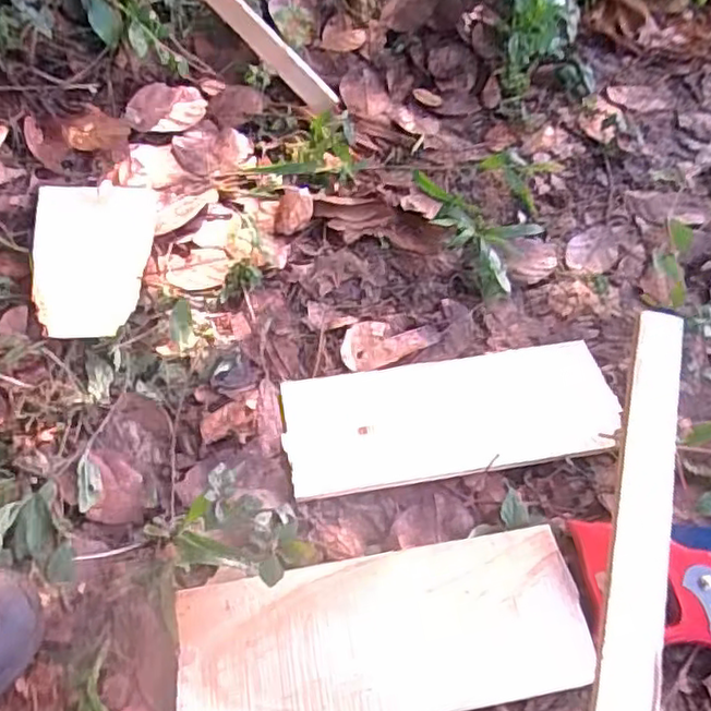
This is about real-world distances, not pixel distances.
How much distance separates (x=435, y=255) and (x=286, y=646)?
1.449 ft

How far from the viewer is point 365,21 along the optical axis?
1.055 m

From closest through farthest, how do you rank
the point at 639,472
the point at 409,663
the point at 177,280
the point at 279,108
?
the point at 639,472
the point at 409,663
the point at 177,280
the point at 279,108

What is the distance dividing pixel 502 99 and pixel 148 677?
826 mm

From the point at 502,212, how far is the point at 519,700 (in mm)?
546

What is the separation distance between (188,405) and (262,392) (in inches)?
2.84

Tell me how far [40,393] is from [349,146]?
1.525 feet

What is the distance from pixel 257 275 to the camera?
765mm

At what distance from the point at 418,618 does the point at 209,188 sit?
553 mm

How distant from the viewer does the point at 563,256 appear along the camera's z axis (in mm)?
802

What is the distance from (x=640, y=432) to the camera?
47.5cm

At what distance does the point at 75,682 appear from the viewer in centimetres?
51.9

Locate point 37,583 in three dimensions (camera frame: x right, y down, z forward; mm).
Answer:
(-247, 177, 550)

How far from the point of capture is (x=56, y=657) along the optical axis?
0.529 meters

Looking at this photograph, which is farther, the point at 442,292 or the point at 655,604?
the point at 442,292

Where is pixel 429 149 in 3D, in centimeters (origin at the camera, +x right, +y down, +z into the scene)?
(9.6, -26.9, 91.2)

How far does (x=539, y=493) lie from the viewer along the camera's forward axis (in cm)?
61.7

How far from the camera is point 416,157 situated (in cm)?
90.2

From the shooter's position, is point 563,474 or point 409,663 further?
point 563,474

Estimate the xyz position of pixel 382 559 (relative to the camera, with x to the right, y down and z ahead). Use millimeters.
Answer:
(22, 166, 570)

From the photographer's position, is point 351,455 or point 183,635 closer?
point 183,635

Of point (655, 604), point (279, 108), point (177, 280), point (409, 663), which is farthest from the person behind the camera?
point (279, 108)

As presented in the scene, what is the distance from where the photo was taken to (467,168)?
890mm
